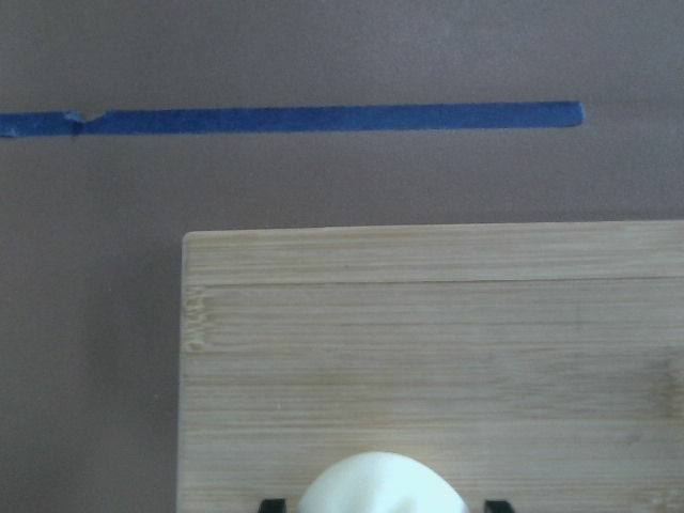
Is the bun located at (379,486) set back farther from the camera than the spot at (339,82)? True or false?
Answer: false
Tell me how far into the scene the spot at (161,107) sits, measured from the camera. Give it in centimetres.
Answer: 19.6 centimetres
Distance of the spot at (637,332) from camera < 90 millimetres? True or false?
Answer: false
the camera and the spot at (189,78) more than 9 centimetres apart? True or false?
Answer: true
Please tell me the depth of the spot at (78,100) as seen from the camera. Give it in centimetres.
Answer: 19.8 centimetres
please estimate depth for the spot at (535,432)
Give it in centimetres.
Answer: 16.2 centimetres
